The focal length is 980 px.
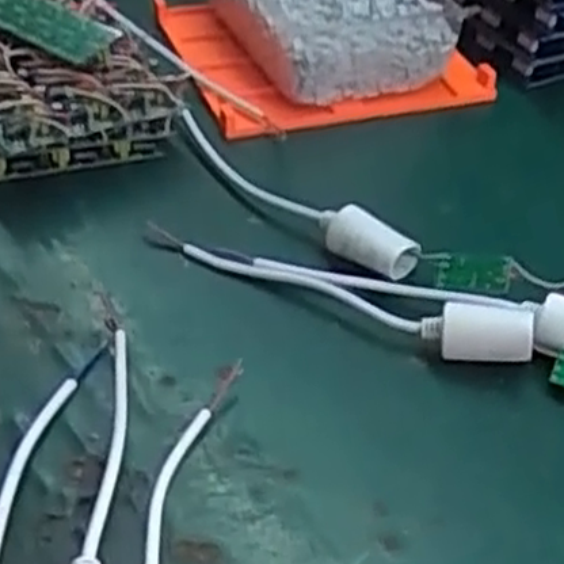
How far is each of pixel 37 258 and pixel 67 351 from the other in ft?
0.258

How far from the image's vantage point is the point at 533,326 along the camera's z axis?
0.452 meters

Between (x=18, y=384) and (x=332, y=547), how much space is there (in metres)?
0.157

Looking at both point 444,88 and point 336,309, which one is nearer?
point 336,309

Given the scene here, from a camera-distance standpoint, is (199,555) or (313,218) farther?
(313,218)

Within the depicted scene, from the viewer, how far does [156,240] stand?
523 mm

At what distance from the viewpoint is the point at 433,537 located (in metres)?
0.393

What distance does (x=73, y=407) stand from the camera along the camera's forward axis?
17.19 inches

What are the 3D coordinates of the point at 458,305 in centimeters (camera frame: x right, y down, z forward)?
(8.5, 1.1, 46.5)

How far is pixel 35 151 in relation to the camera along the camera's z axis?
0.551m

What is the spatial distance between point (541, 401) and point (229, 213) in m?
0.202

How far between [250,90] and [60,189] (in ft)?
0.512

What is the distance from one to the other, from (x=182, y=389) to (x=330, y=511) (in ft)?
0.302

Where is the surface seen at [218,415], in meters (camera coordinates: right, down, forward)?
(-0.028, 0.059, 0.433)

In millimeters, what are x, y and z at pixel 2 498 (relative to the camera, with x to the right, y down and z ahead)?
(-112, 87, 396)

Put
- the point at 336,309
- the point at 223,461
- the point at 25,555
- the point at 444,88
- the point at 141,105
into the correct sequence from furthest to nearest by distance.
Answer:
the point at 444,88 → the point at 141,105 → the point at 336,309 → the point at 223,461 → the point at 25,555

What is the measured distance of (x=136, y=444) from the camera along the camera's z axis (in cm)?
42.1

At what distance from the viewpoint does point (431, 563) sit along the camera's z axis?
384 millimetres

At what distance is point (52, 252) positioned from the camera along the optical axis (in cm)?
52.9

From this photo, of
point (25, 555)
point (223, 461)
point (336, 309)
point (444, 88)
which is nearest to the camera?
point (25, 555)

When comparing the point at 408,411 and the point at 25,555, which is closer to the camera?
the point at 25,555

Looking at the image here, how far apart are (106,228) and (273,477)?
19.2 cm

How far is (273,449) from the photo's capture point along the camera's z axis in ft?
1.379
